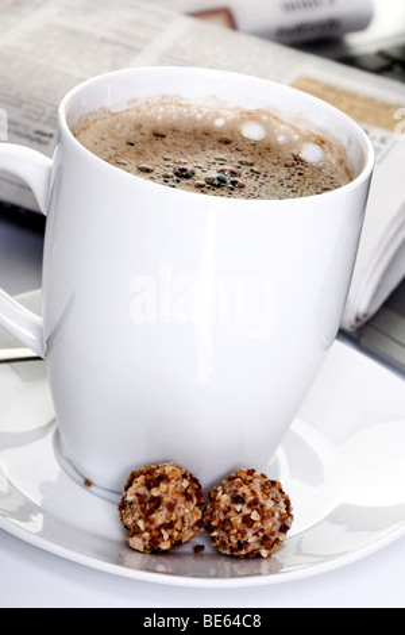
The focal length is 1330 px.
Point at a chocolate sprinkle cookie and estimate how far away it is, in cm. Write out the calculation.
Pixel: (161, 508)
Opposite edges: (142, 551), (180, 468)
Apparent size = sqrt((180 - 142)^2 + (551 - 468)^2) = 91 px
True size: about 2.4 cm
Distance = focal length * true size / apparent size = 1330 * 2.4 / 91 = 35.1 cm
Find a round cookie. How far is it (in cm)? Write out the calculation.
Pixel: (247, 515)
Opposite edges: (222, 553), (272, 481)
Apparent size = sqrt((272 - 222)^2 + (553 - 481)^2) = 88 px
True size: about 2.3 cm
Distance = focal length * true size / apparent size = 1330 * 2.3 / 88 = 34.8 cm
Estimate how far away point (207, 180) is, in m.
0.37
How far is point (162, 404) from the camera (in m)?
0.35
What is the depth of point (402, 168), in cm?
48.6
